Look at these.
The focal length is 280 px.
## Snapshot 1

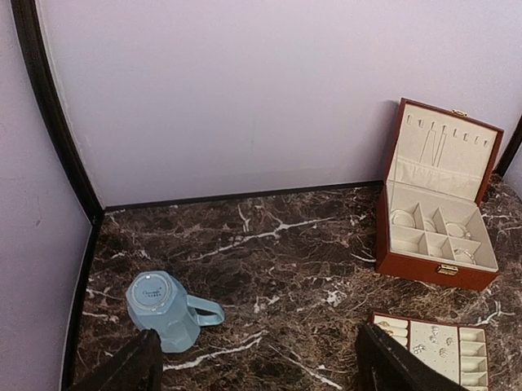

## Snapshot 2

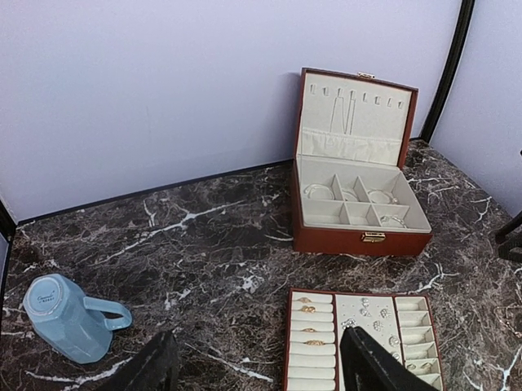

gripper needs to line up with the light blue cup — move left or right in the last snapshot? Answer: Left.
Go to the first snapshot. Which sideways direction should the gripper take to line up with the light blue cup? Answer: Left.
